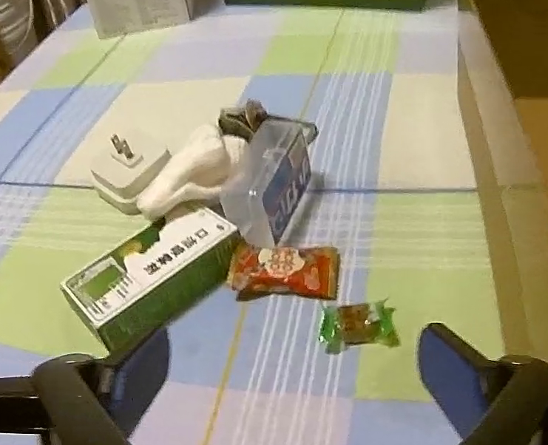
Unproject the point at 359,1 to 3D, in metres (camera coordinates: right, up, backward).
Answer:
(0.104, 0.272, -0.638)

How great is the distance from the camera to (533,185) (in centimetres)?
21.3

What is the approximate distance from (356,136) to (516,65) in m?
0.158

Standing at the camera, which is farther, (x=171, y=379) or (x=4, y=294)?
(x=4, y=294)

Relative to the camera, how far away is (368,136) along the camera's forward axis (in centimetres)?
45.8

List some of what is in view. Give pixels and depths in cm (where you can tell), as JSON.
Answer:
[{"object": "green candy", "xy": [359, 323], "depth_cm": 31.2}, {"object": "clear plastic box", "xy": [271, 179]}]

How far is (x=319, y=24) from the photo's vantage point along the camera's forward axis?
0.630 m

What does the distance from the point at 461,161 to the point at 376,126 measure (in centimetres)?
8.6

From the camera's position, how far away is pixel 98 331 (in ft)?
1.036

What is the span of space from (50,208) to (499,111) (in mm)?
368

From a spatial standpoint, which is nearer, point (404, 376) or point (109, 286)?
point (404, 376)

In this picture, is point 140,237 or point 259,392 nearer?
point 259,392

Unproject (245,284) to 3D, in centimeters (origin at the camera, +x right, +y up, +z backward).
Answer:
(-1.8, -3.9, -34.7)

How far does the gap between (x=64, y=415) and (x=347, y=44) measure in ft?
1.858

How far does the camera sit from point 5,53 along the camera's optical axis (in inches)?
56.26

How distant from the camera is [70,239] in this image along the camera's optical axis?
0.423 metres

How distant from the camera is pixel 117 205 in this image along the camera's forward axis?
0.437m

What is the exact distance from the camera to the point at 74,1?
5.280 feet
